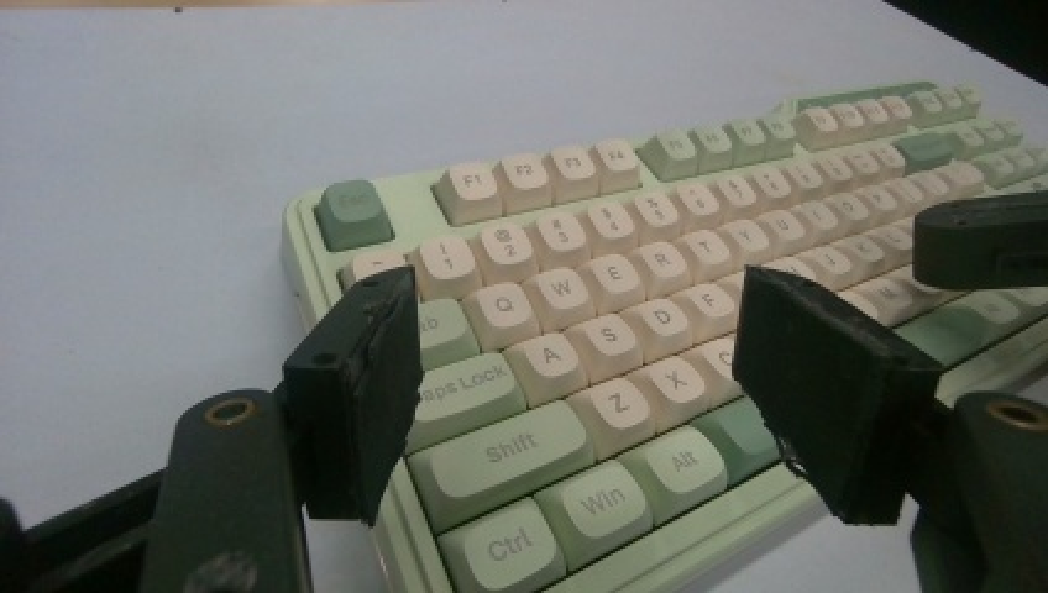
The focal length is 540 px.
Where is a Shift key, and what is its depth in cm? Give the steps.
Position in the image: (475, 473)
Edge pixels: (422, 495), (585, 430)
Apparent size = √((585 - 422)² + (495 - 430)²) = 175 px
True size ≈ 3.9 cm
Distance from the camera = focal length · true size / apparent size = 540 · 3.9 / 175 = 12.0 cm
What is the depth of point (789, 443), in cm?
8.4
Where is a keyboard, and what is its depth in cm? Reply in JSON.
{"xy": [591, 475], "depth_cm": 12.1}
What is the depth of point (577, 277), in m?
0.16
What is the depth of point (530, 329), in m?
0.15
